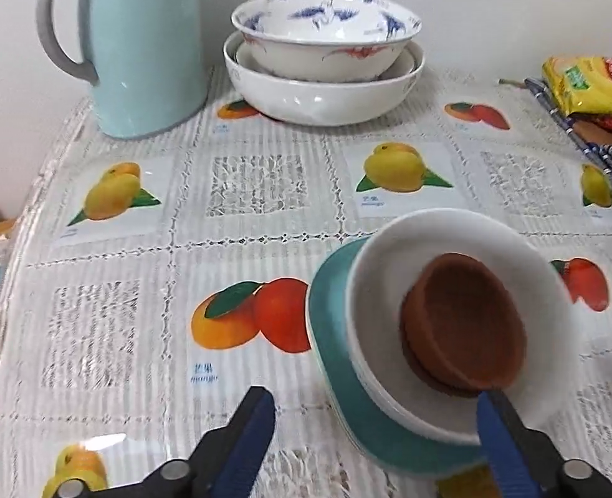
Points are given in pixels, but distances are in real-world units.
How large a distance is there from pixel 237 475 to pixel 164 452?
13.7cm

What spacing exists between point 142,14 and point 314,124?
0.624ft

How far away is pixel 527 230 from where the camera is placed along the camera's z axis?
0.289 m

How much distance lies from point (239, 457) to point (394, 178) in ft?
0.877

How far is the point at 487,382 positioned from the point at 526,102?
452 mm

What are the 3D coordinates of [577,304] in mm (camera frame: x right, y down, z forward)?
(213, 39, 245)

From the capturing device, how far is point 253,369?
0.717ft

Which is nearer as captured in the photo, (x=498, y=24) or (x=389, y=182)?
(x=389, y=182)

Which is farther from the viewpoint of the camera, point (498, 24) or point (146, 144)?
point (498, 24)

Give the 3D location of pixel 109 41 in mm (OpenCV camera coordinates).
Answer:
(-179, -183, 269)

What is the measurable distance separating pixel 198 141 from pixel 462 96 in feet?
1.028

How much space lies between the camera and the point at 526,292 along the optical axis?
7.26 inches

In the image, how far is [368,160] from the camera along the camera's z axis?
323mm

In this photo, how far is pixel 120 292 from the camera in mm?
247

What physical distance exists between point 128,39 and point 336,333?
0.985 ft

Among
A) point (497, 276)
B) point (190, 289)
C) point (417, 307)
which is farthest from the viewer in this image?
point (190, 289)

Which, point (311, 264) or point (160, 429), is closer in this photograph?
point (160, 429)

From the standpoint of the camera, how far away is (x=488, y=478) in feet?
0.571

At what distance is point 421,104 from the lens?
0.398 m

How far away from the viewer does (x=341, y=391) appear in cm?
16.9

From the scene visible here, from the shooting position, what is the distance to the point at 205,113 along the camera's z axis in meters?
0.377

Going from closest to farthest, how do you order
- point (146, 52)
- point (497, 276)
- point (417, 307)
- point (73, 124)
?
point (417, 307)
point (497, 276)
point (146, 52)
point (73, 124)

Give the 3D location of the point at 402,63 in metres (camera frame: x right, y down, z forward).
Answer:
(0.088, -0.189, 0.344)
